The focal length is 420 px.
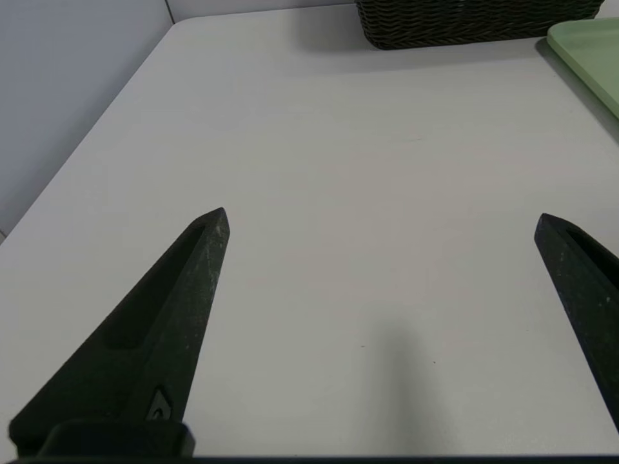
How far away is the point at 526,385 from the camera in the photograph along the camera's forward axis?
0.167 meters

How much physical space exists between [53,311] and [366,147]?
220 millimetres

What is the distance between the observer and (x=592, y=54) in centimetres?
36.1

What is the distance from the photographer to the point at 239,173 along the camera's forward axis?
30.5 centimetres

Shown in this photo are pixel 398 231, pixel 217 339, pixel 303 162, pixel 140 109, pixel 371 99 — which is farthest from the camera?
pixel 140 109

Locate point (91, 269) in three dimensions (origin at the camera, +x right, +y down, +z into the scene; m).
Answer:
(-0.128, 0.022, 0.257)

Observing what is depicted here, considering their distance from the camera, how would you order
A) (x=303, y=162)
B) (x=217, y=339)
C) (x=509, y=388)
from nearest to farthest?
(x=509, y=388) < (x=217, y=339) < (x=303, y=162)

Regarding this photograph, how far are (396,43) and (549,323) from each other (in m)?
0.334

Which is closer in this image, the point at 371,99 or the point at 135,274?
the point at 135,274

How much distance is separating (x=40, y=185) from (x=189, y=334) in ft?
1.015

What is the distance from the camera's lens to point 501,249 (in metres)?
0.220

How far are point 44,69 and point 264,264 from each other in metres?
0.261

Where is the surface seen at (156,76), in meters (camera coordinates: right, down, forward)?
(-0.159, -0.163, 0.451)

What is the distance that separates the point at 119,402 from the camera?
6.7 cm

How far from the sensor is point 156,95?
0.417m

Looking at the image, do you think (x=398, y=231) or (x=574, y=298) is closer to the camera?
(x=574, y=298)

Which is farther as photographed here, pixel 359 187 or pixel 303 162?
pixel 303 162

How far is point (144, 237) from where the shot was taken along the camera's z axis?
0.887 ft

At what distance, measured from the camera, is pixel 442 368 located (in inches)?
7.02

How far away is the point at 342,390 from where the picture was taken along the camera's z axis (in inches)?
7.05

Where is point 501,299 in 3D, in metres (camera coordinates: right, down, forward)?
(0.096, 0.034, 0.198)

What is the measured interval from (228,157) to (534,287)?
228 mm

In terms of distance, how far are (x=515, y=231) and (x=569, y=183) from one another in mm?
60
